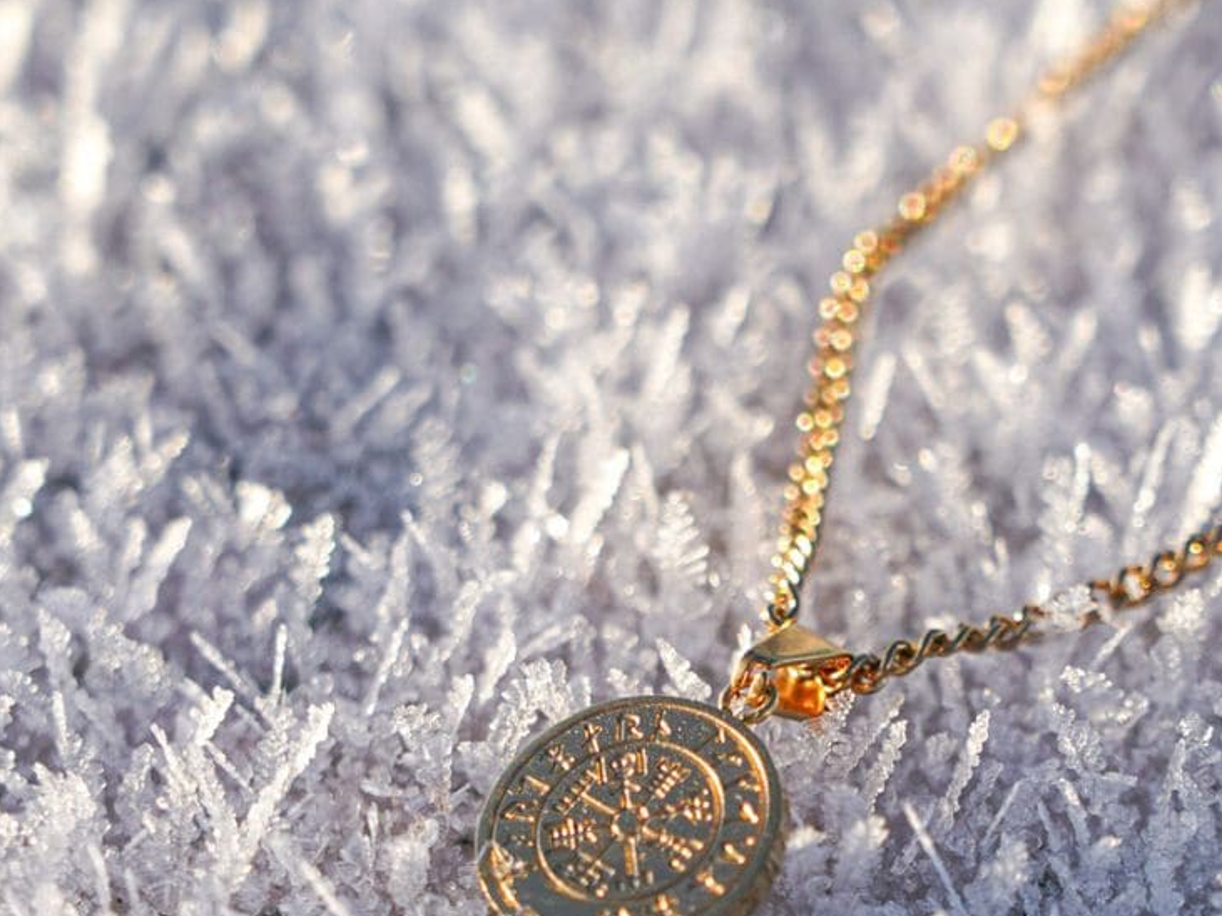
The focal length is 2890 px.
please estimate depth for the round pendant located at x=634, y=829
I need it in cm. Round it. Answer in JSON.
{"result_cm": 18}

